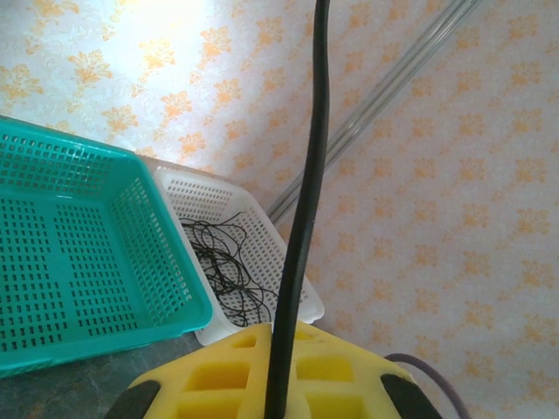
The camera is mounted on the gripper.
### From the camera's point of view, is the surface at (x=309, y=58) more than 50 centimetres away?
Yes

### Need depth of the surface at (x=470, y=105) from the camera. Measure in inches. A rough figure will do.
I'd say 27 inches.

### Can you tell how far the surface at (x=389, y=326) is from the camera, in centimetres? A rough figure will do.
It's roughly 74 centimetres from the lens.

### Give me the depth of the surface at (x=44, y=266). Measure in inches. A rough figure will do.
I'd say 18 inches.

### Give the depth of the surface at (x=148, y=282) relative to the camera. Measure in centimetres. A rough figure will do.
About 52 centimetres from the camera.

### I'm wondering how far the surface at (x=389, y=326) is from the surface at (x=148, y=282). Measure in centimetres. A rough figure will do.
Approximately 51 centimetres.

